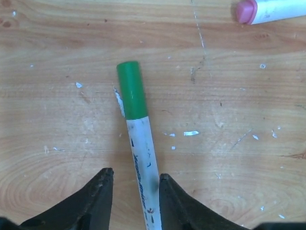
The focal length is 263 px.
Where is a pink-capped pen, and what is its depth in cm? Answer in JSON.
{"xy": [293, 5], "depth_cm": 13.0}
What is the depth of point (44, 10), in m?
0.142
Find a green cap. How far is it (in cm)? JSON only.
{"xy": [131, 89], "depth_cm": 14.0}
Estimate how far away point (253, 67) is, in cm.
14.6
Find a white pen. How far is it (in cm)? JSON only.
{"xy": [142, 170], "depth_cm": 14.7}
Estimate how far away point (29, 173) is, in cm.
16.0
